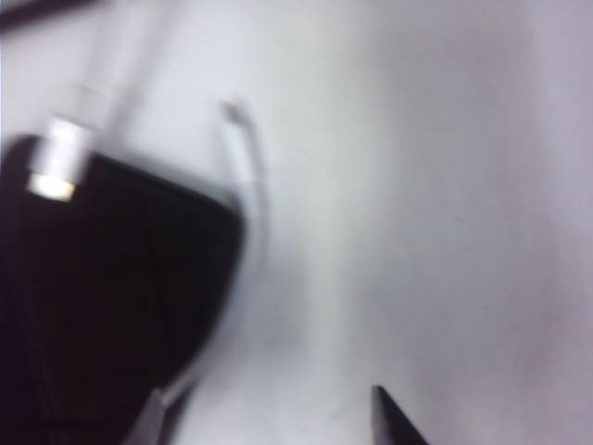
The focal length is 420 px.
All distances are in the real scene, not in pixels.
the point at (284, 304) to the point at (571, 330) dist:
8.2 cm
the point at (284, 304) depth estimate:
13.4 cm
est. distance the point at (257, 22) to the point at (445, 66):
5.9 cm
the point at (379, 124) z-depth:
12.5 cm
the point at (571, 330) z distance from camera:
11.8 cm
